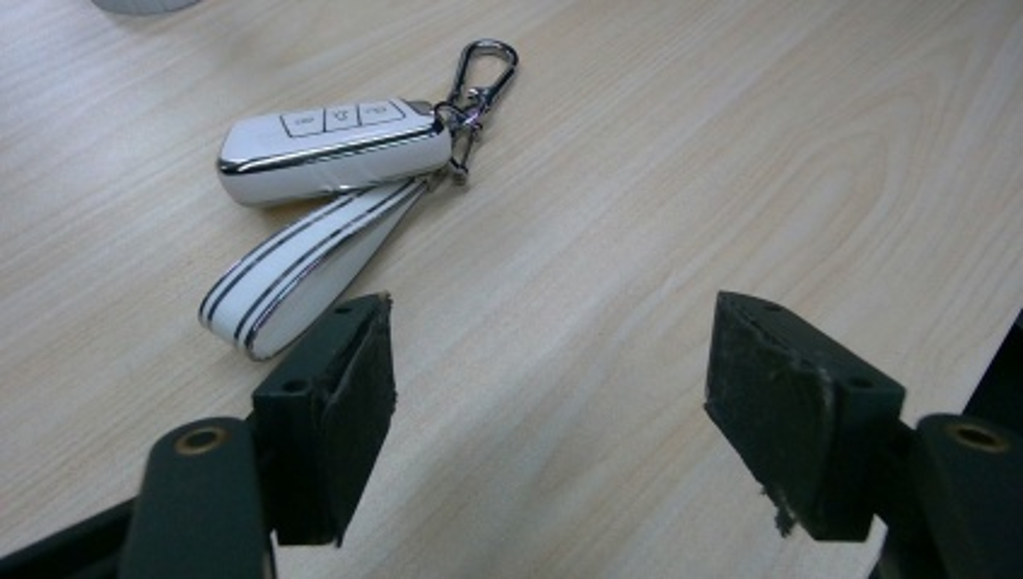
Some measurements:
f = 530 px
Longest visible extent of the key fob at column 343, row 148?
6.5 cm
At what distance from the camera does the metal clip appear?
18.8 cm
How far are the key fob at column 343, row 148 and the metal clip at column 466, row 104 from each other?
5.6 cm
